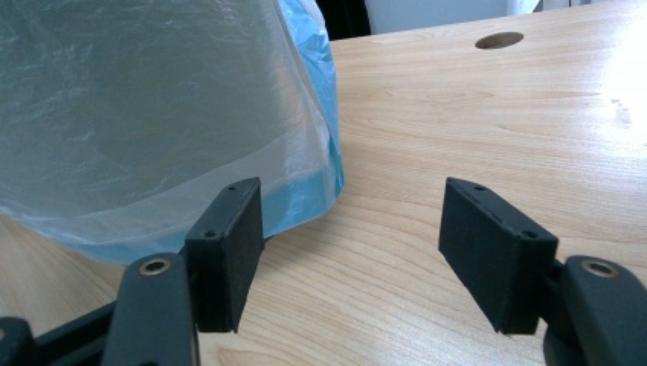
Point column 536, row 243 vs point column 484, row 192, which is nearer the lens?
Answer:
Point column 536, row 243.
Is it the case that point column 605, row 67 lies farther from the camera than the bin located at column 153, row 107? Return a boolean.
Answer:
True
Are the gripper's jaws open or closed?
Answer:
The gripper's jaws are open, with a gap between them.
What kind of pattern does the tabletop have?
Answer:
The tabletop has a light wood-grain pattern.
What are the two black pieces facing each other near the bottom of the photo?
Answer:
They are the jaws of the gripper.
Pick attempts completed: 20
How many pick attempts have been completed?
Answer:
20 pick attempts have been completed.
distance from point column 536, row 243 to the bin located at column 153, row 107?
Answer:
~15.4 centimeters.
